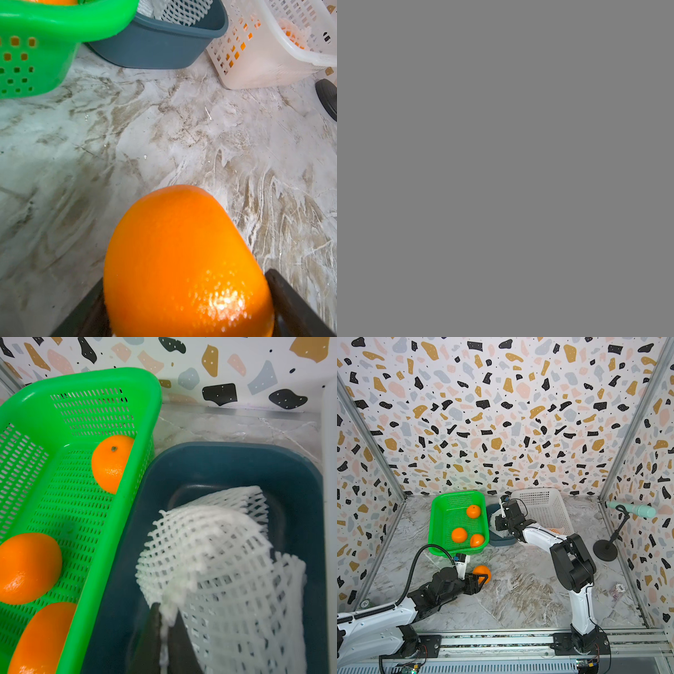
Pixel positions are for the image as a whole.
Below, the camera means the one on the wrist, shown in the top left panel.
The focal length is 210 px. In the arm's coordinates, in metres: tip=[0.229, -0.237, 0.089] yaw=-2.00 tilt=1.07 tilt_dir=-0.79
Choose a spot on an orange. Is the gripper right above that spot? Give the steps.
Orange: at (185, 266)
Where the gripper would land: (189, 281)
Error right in the image ≈ -0.018 m
Error up in the image ≈ 0.004 m
Image right, in the arm's axes = (cos(yaw), sin(yaw)) = (cos(-2.00), sin(-2.00)) = (-0.416, -0.909)
Image up, in the arm's axes = (-sin(yaw), cos(yaw)) = (0.909, -0.416)
Move = error right × image right + error up × image up = -0.018 × (-0.416, -0.909) + 0.004 × (0.909, -0.416) = (0.011, 0.015) m
New position = tip + move = (0.229, -0.237) + (0.011, 0.015) = (0.240, -0.222) m
Length of the move = √(0.011² + 0.015²) = 0.019 m
Lined up (within 0.02 m)? 0.019 < 0.02, so yes
